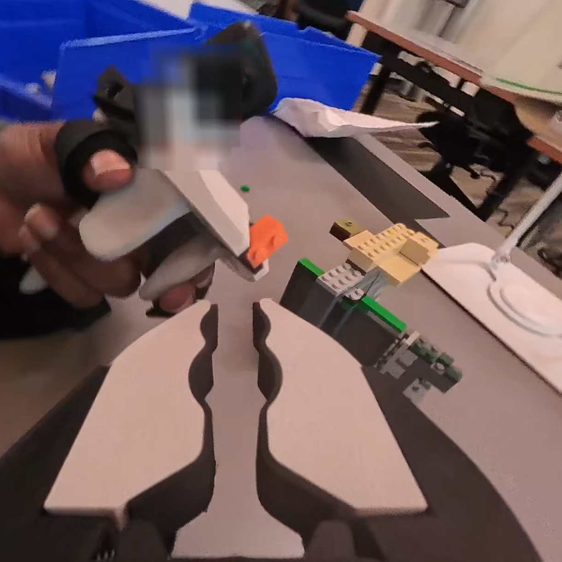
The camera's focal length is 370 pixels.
closer to viewer pixel (233, 540) vs pixel (117, 405)	pixel (117, 405)
closer to viewer pixel (349, 377) vs pixel (326, 294)	pixel (349, 377)
closer to viewer pixel (222, 519) vs pixel (186, 360)	pixel (186, 360)
pixel (373, 228) camera depth	50.7 cm
Distance (pixel (326, 294), pixel (373, 228))	29.6 cm
3D dist pixel (117, 405) to pixel (349, 377)	5.5 cm
